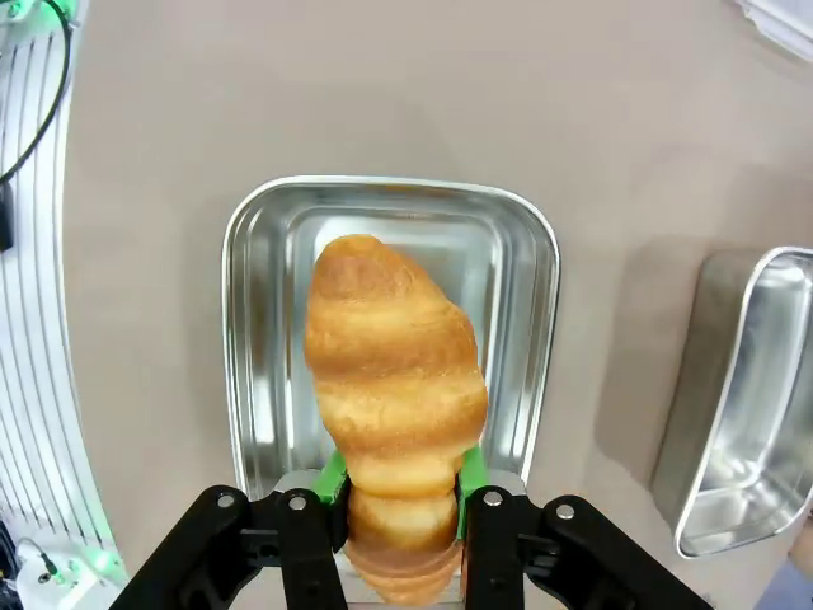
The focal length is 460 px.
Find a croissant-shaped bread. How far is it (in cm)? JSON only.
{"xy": [390, 348], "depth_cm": 10.8}
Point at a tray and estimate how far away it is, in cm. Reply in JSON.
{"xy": [732, 482], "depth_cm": 25.1}
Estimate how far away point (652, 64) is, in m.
0.195
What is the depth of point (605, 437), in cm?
24.5
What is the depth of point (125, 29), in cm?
18.6
